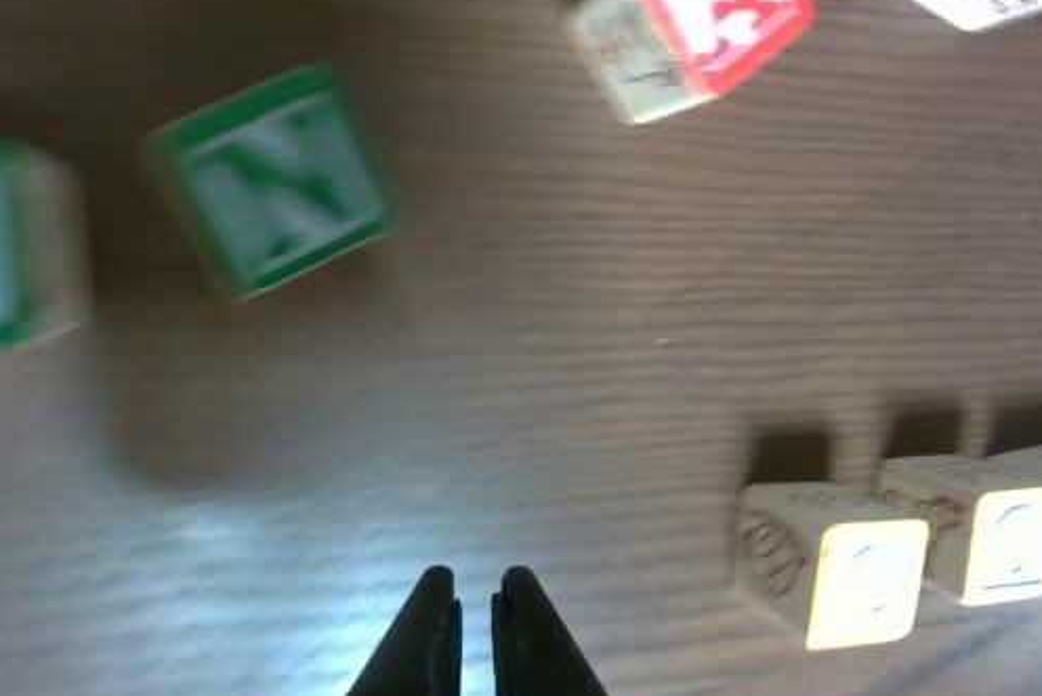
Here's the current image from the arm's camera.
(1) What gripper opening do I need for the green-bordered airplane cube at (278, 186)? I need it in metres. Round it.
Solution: 0.03 metres
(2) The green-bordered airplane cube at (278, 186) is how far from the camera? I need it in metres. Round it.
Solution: 0.11 metres
